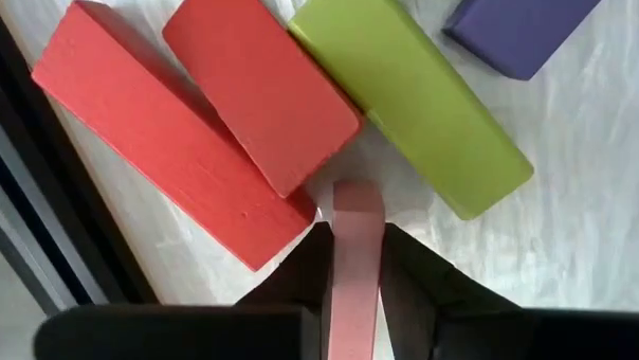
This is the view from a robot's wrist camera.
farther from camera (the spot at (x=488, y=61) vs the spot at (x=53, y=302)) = spot at (x=53, y=302)
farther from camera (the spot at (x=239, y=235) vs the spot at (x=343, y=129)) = spot at (x=239, y=235)
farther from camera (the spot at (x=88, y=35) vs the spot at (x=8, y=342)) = spot at (x=8, y=342)
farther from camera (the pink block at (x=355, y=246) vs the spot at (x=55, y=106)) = spot at (x=55, y=106)
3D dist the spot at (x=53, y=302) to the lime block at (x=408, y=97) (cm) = 15.2
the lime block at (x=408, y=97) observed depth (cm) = 9.1
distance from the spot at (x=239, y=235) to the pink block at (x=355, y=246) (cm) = 3.7
